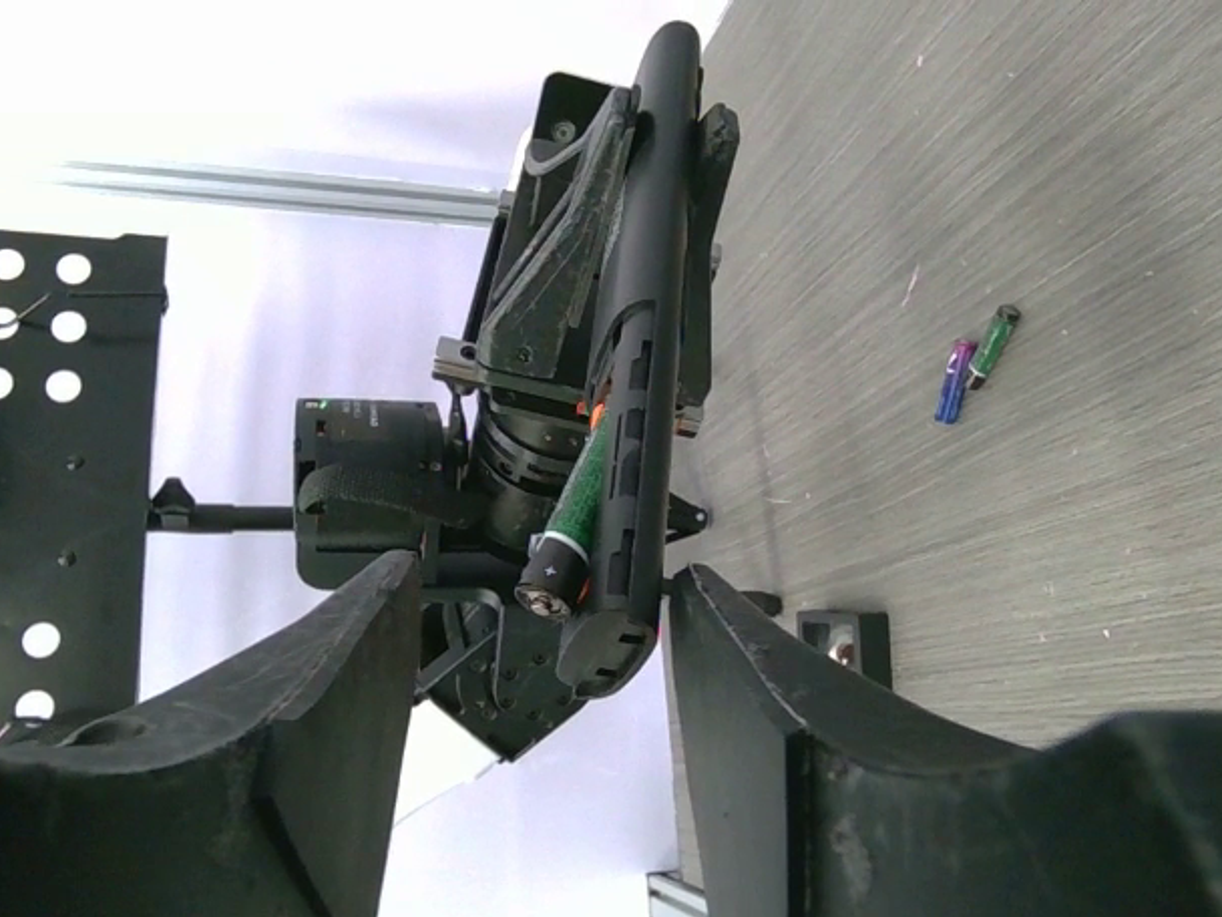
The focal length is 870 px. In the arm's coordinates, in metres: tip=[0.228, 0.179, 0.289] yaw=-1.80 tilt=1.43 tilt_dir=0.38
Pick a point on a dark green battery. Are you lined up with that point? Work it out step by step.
Dark green battery: pixel (575, 505)
Spot straight below the gripper: (543, 583)
Offset right in the image ≈ 0.006 m
Offset up in the image ≈ 0.013 m
Image right, in the arm's axes = (cos(yaw), sin(yaw)) = (cos(-1.80), sin(-1.80)) = (-0.227, -0.974)
Image up, in the arm's axes = (-sin(yaw), cos(yaw)) = (0.974, -0.227)
Move = offset right × image right + offset up × image up = 0.006 × (-0.227, -0.974) + 0.013 × (0.974, -0.227) = (0.011, -0.009) m
Target = tip + move = (0.228, 0.179) + (0.011, -0.009) = (0.239, 0.170) m
Distance to move = √(0.011² + (-0.009)²) = 0.014 m
Lined up (within 0.02 m)? 0.014 < 0.02, so yes
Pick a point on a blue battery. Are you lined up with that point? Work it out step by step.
Blue battery: pixel (951, 383)
Spot straight below the gripper: (543, 583)
Offset right in the image ≈ -0.230 m (as if seen from straight overhead; perspective puts the point's pixel right of the landing spot)
Offset up in the image ≈ 0.088 m
Image right, in the arm's axes = (cos(yaw), sin(yaw)) = (cos(-1.80), sin(-1.80)) = (-0.227, -0.974)
Image up, in the arm's axes = (-sin(yaw), cos(yaw)) = (0.974, -0.227)
Move = offset right × image right + offset up × image up = -0.230 × (-0.227, -0.974) + 0.088 × (0.974, -0.227) = (0.138, 0.204) m
Target = tip + move = (0.228, 0.179) + (0.138, 0.204) = (0.366, 0.383) m
Distance to move = √(0.138² + 0.204²) = 0.246 m
Lined up (within 0.02 m)? 0.246 ≥ 0.02, so no
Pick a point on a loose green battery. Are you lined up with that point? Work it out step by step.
Loose green battery: pixel (995, 342)
Spot straight below the gripper: (543, 583)
Offset right in the image ≈ -0.202 m (as if seen from straight overhead; perspective puts the point's pixel right of the landing spot)
Offset up in the image ≈ 0.103 m
Image right, in the arm's axes = (cos(yaw), sin(yaw)) = (cos(-1.80), sin(-1.80)) = (-0.227, -0.974)
Image up, in the arm's axes = (-sin(yaw), cos(yaw)) = (0.974, -0.227)
Move = offset right × image right + offset up × image up = -0.202 × (-0.227, -0.974) + 0.103 × (0.974, -0.227) = (0.146, 0.173) m
Target = tip + move = (0.228, 0.179) + (0.146, 0.173) = (0.374, 0.352) m
Distance to move = √(0.146² + 0.173²) = 0.226 m
Lined up (within 0.02 m)? 0.226 ≥ 0.02, so no
